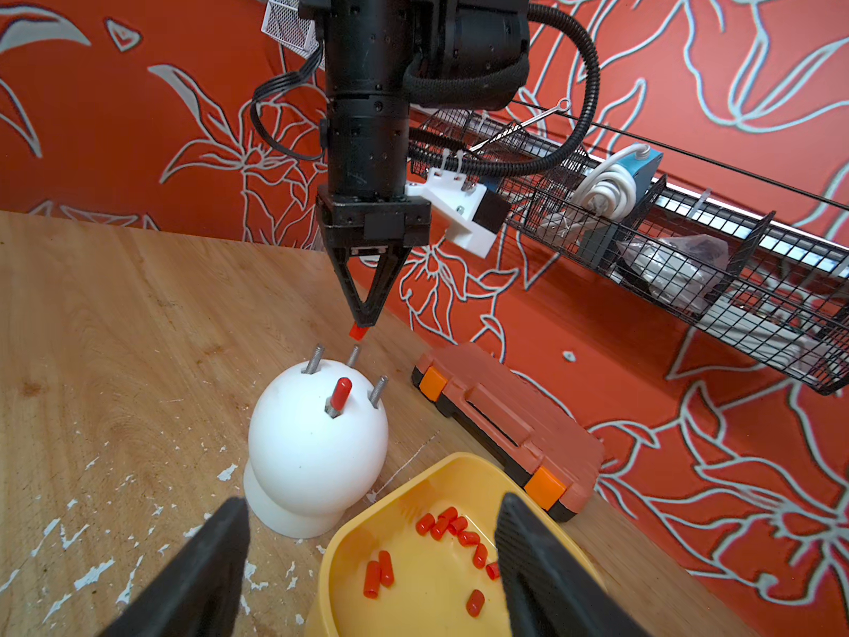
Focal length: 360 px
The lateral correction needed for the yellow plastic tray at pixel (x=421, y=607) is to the right.
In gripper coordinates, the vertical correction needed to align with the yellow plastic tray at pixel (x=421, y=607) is 24.1 centimeters down.
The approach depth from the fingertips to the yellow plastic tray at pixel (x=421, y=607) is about 9.6 centimeters.
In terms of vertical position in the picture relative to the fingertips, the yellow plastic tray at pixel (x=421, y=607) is further down.
